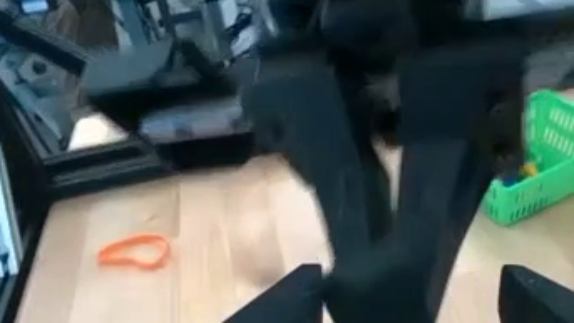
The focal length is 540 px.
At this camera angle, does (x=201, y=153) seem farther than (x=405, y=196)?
Yes

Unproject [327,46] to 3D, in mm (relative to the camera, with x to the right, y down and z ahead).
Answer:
(12, -32, 155)

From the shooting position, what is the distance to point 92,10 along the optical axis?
1890mm

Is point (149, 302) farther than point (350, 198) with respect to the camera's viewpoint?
Yes

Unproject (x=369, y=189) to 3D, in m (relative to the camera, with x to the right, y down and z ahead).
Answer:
(0.021, 0.007, 0.137)

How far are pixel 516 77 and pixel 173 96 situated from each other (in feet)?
0.351

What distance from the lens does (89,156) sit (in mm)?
661

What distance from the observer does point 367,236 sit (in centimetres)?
13.0

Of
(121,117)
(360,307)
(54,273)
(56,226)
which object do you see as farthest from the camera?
(56,226)

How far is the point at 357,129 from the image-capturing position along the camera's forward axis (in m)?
0.147

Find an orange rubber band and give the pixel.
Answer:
(136, 248)

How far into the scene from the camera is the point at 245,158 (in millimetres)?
211

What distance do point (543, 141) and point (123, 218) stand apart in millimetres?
451

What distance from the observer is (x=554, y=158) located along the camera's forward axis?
0.538m

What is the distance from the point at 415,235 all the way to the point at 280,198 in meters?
0.447

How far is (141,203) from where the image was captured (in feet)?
1.989

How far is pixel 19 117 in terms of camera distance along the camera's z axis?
60.2 cm

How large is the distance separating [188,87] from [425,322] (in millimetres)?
107
